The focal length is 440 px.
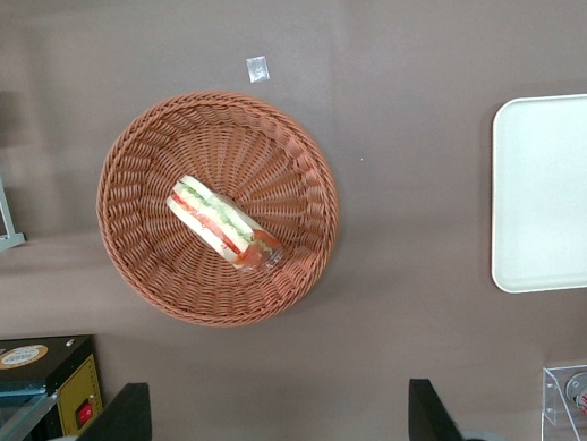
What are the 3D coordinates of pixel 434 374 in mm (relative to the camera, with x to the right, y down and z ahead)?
(208, 228, 637)

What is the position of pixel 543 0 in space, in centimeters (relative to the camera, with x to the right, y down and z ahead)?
(31.4, -27.6, 54.1)

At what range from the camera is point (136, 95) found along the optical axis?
0.573 m

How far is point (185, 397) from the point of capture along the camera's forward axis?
652 mm

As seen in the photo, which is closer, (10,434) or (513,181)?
(10,434)

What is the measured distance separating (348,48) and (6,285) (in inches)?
22.39

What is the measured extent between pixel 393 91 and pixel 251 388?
0.464 metres

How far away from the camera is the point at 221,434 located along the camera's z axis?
2.174 feet

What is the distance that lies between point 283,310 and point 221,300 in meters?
0.088

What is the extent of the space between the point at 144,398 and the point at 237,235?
1.131 ft

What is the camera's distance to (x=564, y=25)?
0.546 m

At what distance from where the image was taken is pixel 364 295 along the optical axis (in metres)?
0.616

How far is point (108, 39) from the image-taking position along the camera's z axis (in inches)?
22.10

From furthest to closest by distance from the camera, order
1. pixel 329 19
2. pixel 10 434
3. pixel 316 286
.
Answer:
1. pixel 316 286
2. pixel 329 19
3. pixel 10 434

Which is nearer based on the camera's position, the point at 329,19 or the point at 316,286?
the point at 329,19

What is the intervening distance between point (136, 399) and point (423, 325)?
55.0cm

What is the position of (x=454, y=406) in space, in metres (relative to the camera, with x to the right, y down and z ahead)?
(0.243, 0.279, 0.645)

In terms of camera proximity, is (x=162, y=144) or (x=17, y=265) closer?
(x=162, y=144)

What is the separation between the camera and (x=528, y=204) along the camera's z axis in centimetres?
58.6

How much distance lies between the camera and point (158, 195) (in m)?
0.585

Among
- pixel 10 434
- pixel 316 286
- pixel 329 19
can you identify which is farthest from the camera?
pixel 316 286

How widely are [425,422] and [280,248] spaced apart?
44.6 centimetres

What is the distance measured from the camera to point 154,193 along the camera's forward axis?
58.4 centimetres
